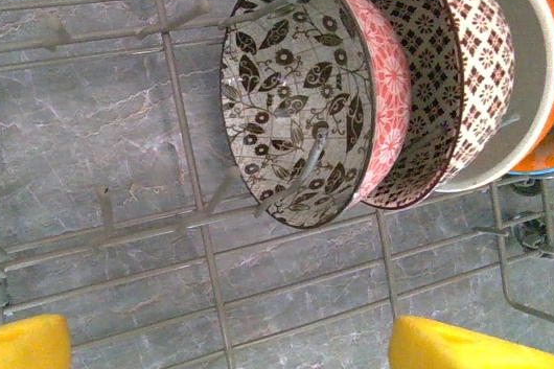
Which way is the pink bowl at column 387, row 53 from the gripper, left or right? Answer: My answer: right.
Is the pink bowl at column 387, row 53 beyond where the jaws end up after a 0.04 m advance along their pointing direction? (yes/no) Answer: Yes
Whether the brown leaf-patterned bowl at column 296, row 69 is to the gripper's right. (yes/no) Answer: Yes
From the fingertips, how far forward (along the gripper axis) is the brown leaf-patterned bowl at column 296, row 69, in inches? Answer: 6.7 in from the fingertips.
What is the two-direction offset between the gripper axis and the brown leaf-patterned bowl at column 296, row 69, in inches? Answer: The gripper should go 1.5 in right and 1.1 in up.
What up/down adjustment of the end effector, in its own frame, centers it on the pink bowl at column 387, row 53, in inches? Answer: The up/down move of the end effector in its own frame that lines it up with the pink bowl at column 387, row 53 is 2.0 in up.
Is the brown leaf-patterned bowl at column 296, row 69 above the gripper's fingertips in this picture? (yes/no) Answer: Yes.
